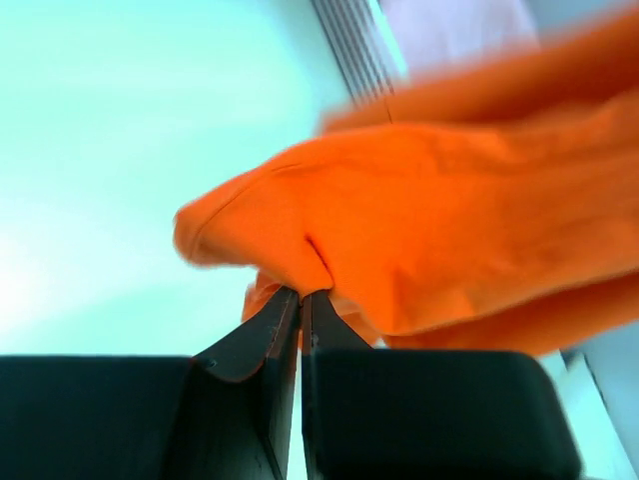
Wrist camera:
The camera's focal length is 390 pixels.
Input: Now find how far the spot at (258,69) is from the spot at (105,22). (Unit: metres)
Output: Around 0.146 m, point to point.
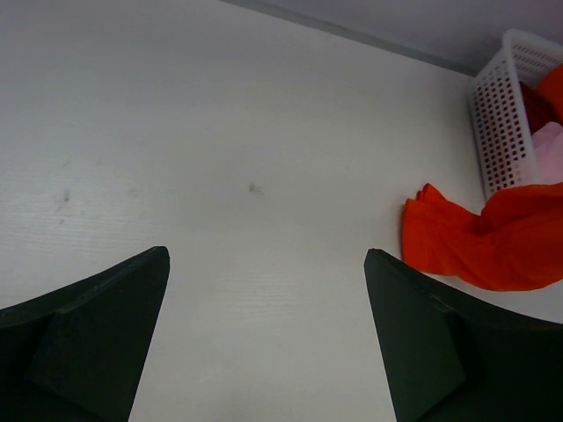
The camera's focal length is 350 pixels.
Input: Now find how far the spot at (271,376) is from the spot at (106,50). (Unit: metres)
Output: Around 0.396 m, point to point.
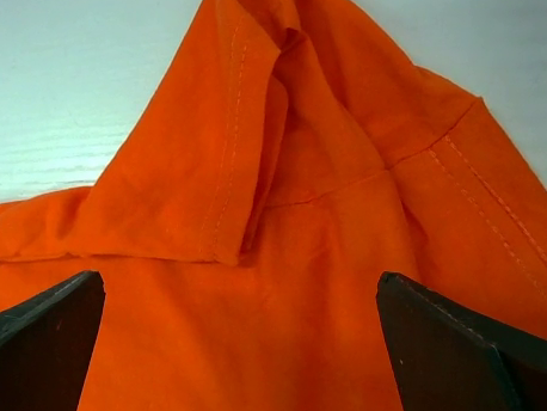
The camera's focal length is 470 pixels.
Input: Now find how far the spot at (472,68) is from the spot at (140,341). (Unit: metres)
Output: Around 0.185 m, point to point.
